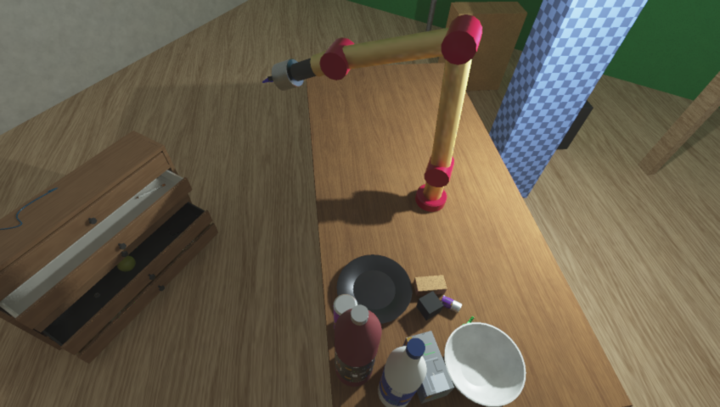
front-most of the bottle at pixel (402, 374), the battery at pixel (451, 303):
The bottle
the plate at pixel (377, 286) depth:
1.00 m
farther object (pixel (463, 285) | pixel (706, 96)):
Pixel (706, 96)
measured depth of pixel (47, 225):
1.40 m
pixel (94, 405) distance from lens:
1.52 m
3D dist pixel (463, 285) to the bottle at pixel (402, 374):
0.42 m
pixel (76, 249) distance from lens:
1.58 m
